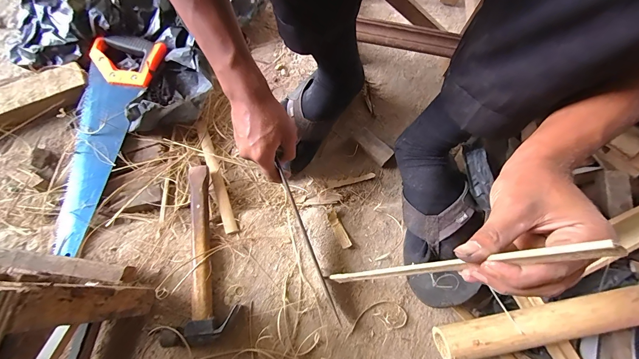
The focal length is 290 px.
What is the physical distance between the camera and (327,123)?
492 mm

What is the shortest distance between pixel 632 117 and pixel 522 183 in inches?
4.61

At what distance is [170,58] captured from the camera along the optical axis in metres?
0.528

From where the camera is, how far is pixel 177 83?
550mm

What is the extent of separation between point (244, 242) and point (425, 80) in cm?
48.0

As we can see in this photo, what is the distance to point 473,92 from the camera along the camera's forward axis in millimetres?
291

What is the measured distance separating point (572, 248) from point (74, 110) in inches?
25.88

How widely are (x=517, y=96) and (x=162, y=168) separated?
0.481 meters

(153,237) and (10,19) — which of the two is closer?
(153,237)

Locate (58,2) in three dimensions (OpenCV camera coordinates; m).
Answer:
(-0.472, -0.321, 0.525)

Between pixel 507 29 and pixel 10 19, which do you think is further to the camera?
pixel 10 19

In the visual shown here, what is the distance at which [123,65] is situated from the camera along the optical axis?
537 millimetres

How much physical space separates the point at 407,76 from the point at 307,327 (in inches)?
20.05

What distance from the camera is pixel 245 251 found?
417mm

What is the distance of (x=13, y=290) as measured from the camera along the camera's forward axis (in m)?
0.195

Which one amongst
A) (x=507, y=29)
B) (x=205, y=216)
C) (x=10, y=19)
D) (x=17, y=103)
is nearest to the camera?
(x=507, y=29)

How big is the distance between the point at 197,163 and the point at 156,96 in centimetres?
15.5

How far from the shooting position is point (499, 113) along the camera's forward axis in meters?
0.278

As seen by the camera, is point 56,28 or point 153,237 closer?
point 153,237

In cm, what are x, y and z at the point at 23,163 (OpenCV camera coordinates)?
(-48.0, -2.7, 47.0)

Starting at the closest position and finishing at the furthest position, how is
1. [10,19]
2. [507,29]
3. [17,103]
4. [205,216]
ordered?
1. [507,29]
2. [205,216]
3. [17,103]
4. [10,19]

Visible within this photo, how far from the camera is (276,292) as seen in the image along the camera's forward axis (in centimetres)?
40.1

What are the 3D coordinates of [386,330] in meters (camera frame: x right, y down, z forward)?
(0.091, 0.203, 0.391)
